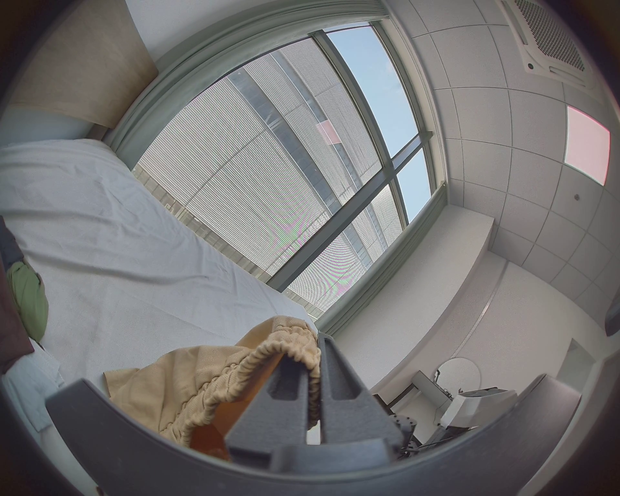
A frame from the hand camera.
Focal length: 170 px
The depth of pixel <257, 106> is 34.8 in.
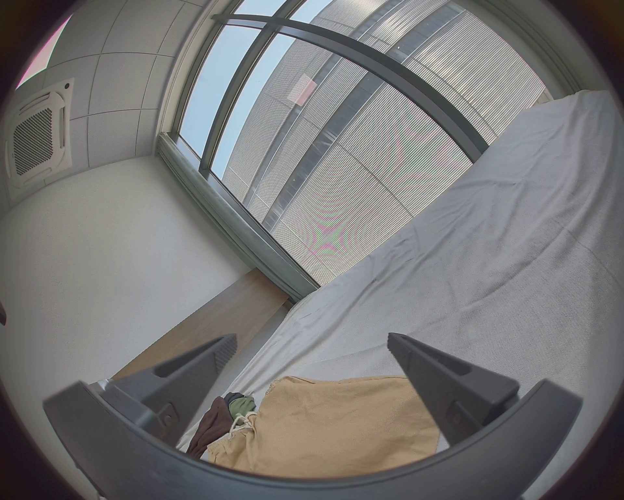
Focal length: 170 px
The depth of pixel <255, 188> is 52.8 in.
